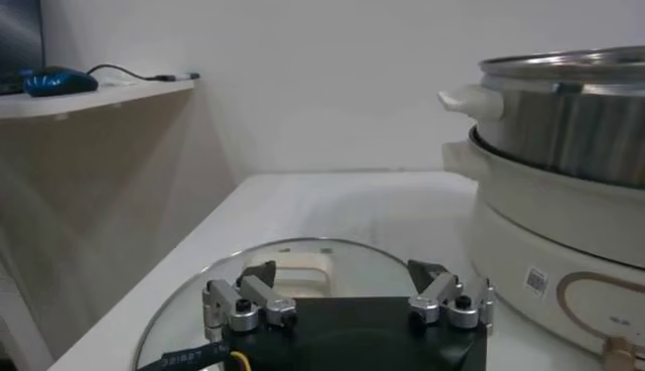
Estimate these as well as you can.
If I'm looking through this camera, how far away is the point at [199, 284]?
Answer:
37.9 cm
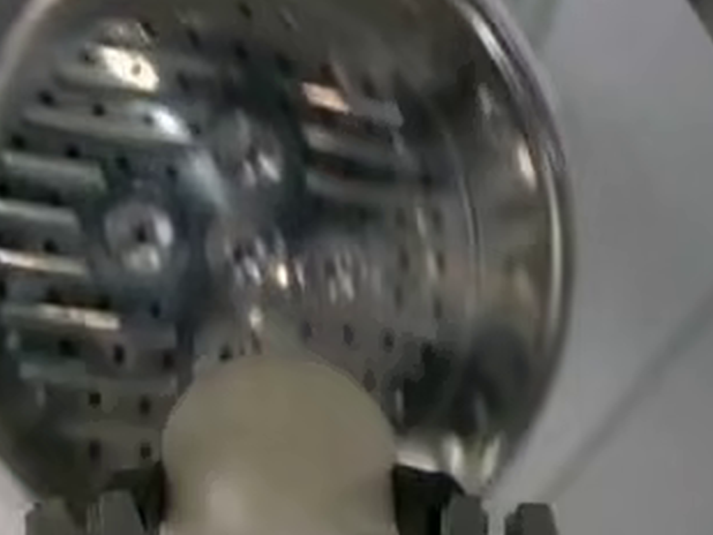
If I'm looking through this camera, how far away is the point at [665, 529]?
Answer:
60.7 cm
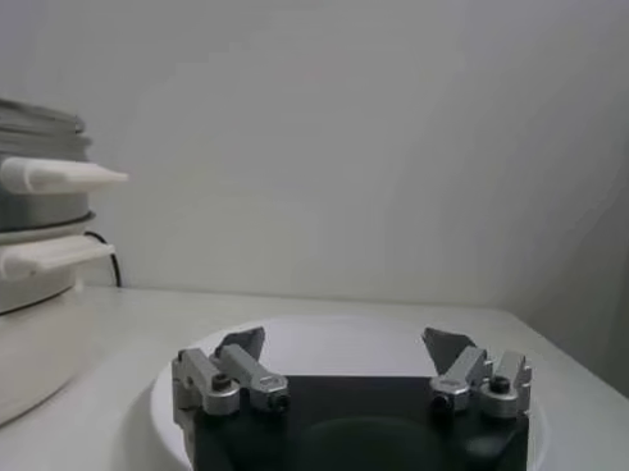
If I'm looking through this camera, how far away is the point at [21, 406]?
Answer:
31.8 cm
